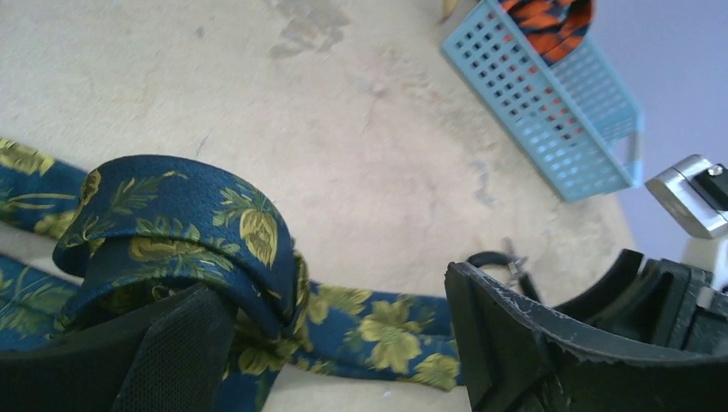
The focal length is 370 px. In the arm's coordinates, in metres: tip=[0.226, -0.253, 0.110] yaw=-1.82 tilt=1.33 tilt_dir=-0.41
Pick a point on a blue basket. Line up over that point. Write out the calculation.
Blue basket: at (565, 107)
Spot straight below the gripper: (264, 312)
Error right in the image ≈ 0.283 m
Error up in the image ≈ 0.238 m
Image right, in the arm's axes = (cos(yaw), sin(yaw)) = (cos(-1.82), sin(-1.82)) = (-0.247, -0.969)
Image up, in the arm's axes = (-sin(yaw), cos(yaw)) = (0.969, -0.247)
Move = error right × image right + error up × image up = 0.283 × (-0.247, -0.969) + 0.238 × (0.969, -0.247) = (0.161, -0.333) m
New position = tip + move = (0.226, -0.253) + (0.161, -0.333) = (0.387, -0.586) m
Length of the move = √(0.161² + (-0.333)²) = 0.370 m
Lined up before the move (within 0.02 m)? 0.370 ≥ 0.02, so no
